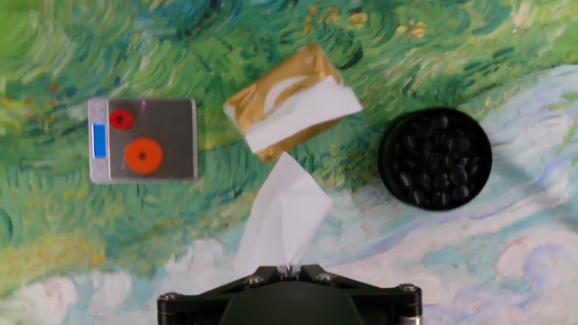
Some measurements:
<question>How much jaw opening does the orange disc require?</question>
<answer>That'd be about 42 mm.</answer>
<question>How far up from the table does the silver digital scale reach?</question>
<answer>It's 23 mm tall.</answer>
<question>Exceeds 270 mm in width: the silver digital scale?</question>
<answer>no</answer>
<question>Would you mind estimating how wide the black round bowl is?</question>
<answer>Just about 136 mm.</answer>
